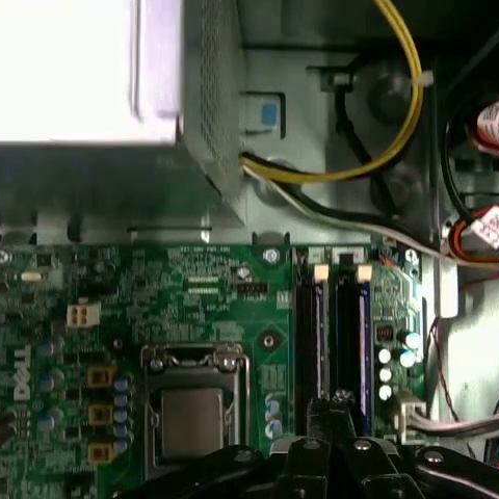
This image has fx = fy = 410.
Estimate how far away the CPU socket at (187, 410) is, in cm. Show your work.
True size ≈ 4.9 cm
Edge pixels: (145, 412), (247, 409)
Size in the image = √((247 - 145)² + (412 - 409)²) = 102 px
Depth = focal length · true size / size in the image = 410 · 4.9 / 102 = 19.7 cm
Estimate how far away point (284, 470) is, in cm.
9.9
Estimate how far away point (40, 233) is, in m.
0.211
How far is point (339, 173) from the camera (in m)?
0.180
